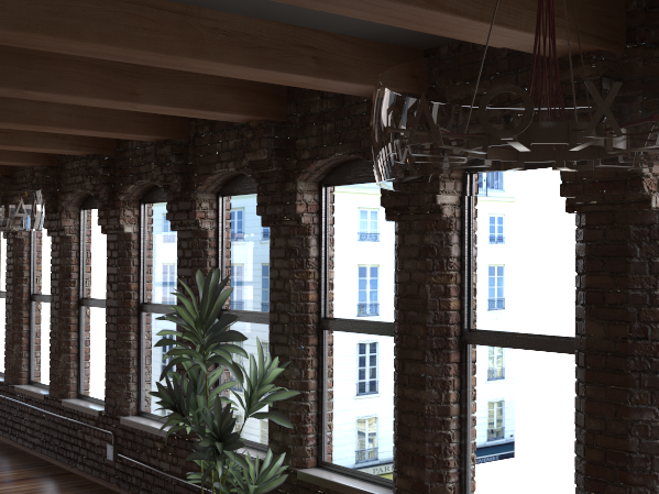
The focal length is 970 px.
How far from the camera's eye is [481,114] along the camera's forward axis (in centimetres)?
186

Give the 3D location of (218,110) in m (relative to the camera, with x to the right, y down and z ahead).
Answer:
(-0.74, -0.91, 6.60)

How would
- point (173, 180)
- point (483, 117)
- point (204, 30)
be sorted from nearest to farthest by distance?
point (483, 117)
point (204, 30)
point (173, 180)

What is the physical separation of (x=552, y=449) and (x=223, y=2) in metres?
2.86

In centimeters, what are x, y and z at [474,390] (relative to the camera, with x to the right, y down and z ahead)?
(85, 83, 563)

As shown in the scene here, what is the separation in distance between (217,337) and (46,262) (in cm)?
554

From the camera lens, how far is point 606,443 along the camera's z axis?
4634 mm

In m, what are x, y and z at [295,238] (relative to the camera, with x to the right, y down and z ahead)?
(-0.24, -0.06, 6.92)

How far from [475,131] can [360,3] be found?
200 centimetres

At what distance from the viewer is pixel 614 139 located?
5.95 feet

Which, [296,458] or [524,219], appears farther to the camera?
[296,458]

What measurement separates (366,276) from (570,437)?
197 centimetres

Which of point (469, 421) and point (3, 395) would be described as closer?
point (469, 421)

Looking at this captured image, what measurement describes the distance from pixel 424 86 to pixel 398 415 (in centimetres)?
420

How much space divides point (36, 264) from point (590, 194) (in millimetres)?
9969

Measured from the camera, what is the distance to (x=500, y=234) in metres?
5.52

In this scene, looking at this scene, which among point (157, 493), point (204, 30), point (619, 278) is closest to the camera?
point (619, 278)

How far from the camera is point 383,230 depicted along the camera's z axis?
639cm

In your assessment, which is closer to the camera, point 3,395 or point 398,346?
point 398,346

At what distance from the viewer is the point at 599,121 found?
71.3 inches

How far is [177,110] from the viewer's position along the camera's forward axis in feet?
21.4

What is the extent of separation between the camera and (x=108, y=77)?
20.2 feet

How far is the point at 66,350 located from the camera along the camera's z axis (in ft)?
34.3
